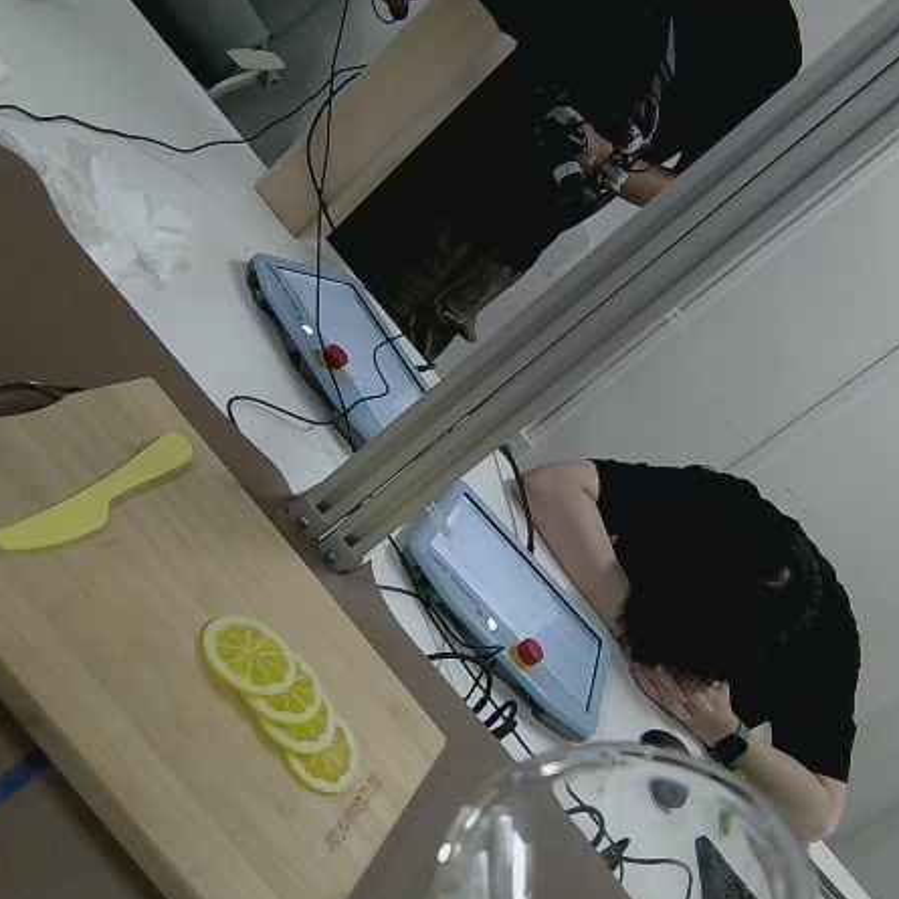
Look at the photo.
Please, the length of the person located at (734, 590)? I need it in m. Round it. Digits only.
0.59
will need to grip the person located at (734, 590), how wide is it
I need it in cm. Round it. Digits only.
32
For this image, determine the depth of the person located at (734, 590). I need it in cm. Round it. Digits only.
127
